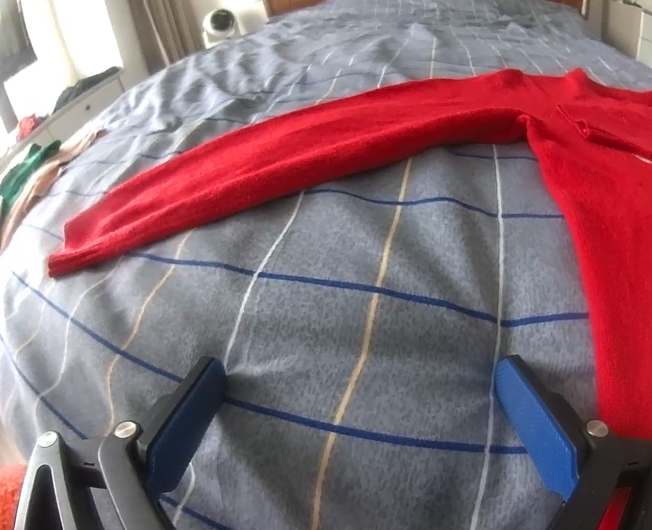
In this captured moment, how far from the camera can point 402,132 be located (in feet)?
0.524

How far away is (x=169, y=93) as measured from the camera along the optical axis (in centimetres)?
42.6

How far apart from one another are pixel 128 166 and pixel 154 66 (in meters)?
2.199

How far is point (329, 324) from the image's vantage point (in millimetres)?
109

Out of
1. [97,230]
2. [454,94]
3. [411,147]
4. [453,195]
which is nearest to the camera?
[453,195]

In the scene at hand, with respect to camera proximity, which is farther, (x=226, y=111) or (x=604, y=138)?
(x=226, y=111)

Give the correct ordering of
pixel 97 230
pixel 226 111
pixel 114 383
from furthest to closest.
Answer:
pixel 226 111, pixel 97 230, pixel 114 383

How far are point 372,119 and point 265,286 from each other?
0.135m

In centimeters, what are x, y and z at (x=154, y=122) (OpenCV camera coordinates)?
(-21.9, -17.6, 33.6)

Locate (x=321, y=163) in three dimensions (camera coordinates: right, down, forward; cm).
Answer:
(-0.3, -5.1, 15.8)

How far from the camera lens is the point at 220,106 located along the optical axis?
291mm

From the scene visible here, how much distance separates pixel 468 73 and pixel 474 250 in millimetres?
285

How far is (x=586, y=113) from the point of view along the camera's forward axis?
0.183m

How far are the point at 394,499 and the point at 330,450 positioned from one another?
24mm

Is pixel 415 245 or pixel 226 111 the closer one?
pixel 415 245

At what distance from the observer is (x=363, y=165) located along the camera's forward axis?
15.9 centimetres

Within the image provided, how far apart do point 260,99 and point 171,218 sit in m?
0.205

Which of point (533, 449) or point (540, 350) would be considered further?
point (540, 350)

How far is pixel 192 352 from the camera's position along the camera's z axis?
11.1 cm

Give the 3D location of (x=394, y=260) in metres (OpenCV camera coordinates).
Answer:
(0.026, -0.002, 0.120)

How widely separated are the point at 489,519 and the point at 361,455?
0.143 feet

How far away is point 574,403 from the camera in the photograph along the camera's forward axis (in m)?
0.070

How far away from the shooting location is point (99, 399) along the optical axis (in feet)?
0.345
